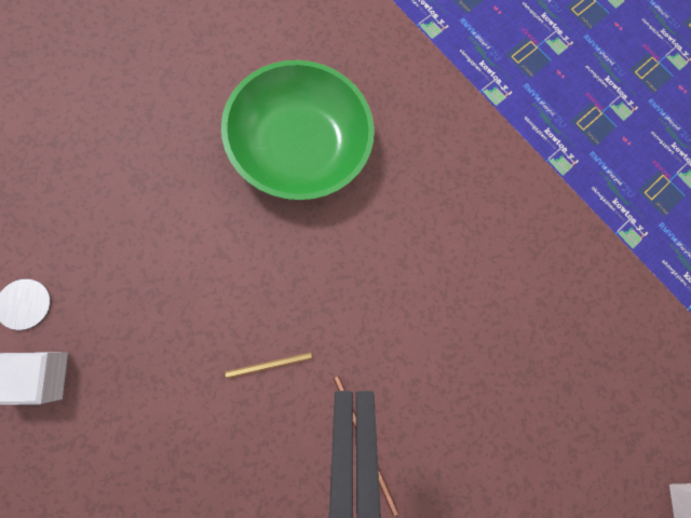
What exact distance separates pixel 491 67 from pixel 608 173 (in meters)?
0.421

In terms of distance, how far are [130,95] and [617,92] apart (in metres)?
1.327

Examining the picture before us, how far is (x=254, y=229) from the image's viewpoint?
22.8 centimetres

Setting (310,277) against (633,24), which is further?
(633,24)

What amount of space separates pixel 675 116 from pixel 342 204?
1.357 m

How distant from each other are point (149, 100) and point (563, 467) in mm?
300

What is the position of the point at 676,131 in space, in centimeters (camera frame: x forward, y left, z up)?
(115.3, -91.3, 35.3)

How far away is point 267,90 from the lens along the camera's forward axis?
233mm

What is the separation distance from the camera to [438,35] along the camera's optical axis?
1149 millimetres

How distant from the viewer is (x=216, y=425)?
20.7cm

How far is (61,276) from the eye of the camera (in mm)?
214

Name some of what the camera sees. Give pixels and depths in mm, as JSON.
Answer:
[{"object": "block", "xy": [31, 378], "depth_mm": 186}, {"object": "coin", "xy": [24, 304], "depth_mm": 208}, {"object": "bowl", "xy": [297, 130], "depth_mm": 238}]

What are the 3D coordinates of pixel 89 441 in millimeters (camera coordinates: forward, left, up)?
(200, 123, -88)

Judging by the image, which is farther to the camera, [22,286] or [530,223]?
[530,223]

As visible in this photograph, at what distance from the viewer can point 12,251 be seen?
0.705ft

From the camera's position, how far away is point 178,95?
240mm

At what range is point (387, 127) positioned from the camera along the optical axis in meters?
0.247

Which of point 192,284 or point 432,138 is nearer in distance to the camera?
point 192,284
